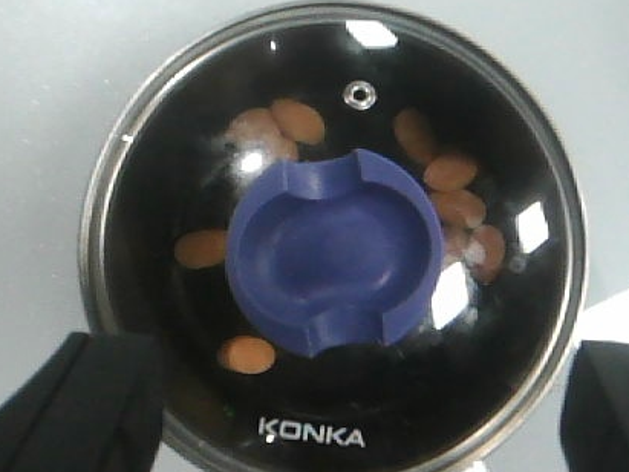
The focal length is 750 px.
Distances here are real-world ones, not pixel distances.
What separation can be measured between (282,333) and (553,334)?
0.101m

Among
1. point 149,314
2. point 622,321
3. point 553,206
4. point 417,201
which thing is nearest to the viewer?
point 417,201

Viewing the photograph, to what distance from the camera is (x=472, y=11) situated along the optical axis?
34.4cm

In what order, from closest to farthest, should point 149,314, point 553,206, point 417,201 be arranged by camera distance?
1. point 417,201
2. point 553,206
3. point 149,314

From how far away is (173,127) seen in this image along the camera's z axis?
282 millimetres

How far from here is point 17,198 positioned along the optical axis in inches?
13.79

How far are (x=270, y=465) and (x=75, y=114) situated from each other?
18.4cm

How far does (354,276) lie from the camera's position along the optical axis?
0.215 meters

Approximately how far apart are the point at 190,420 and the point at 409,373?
88mm

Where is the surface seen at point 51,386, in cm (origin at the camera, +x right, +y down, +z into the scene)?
(-3.2, 1.8, 9.4)

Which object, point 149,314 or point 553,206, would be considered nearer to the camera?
point 553,206

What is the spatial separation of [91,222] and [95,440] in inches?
7.11

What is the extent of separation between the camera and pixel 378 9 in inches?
10.19

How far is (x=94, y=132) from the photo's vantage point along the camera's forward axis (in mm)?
349

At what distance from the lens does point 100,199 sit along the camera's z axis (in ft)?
0.845

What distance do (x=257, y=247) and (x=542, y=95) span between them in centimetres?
19.3

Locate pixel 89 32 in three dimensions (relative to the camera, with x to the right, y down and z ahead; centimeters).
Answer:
(-10.3, -9.3, 35.0)

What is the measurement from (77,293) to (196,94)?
0.127 meters

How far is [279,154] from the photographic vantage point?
13.41 inches

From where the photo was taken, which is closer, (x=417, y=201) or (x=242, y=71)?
(x=417, y=201)

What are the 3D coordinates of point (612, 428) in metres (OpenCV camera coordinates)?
(0.036, 0.023, 0.090)

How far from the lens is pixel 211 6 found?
348 mm

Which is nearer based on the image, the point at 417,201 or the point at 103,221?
the point at 417,201
